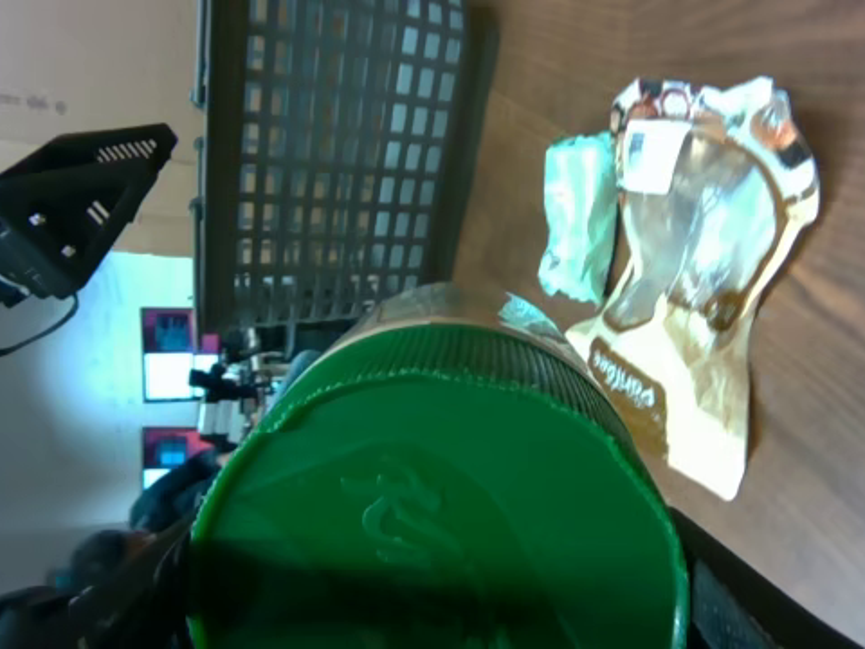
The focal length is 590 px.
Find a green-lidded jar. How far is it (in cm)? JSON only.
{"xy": [433, 514], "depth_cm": 7.1}
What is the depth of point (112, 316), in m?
3.247
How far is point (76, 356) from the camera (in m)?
3.257
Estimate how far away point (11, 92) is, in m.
0.755
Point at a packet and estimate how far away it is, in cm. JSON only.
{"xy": [714, 155], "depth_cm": 30.2}
